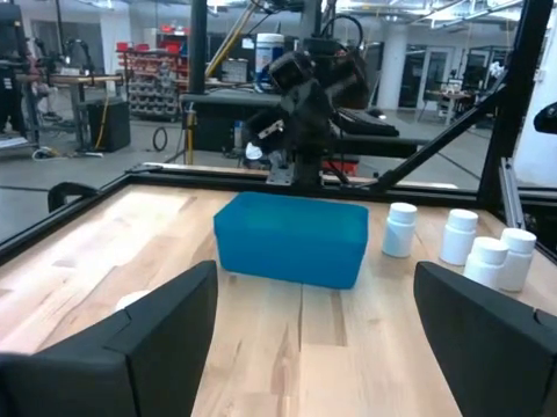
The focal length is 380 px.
Judging by depth only, is the basket seen at (291, 236) nearer to the viewer than pixel (185, 389)? Write 1 for yes and 0 for no.
Answer: 0
the depth at pixel (31, 254) in m? Digits only.
Answer: 0.510
Quick check: how far is the basket seen at (291, 236) from pixel (28, 148) in m? Digits only.
Answer: 3.929
How far is pixel (2, 277) from me, looking through this camera in m? Digits only.
Answer: 0.457
Pixel (522, 381) vs pixel (28, 148): is the first one nearer the camera? Write 1 for yes and 0 for no.
Answer: 1
Between pixel (522, 381) and pixel (2, 277), what's the distance in m? Digits only.
Answer: 0.547
Now find how far pixel (31, 254) is from pixel (185, 389). Measure in m. Digits only.
Answer: 0.532
How big is the depth gap between pixel (82, 232) and pixel (128, 323) in m? Digits only.
Answer: 0.514
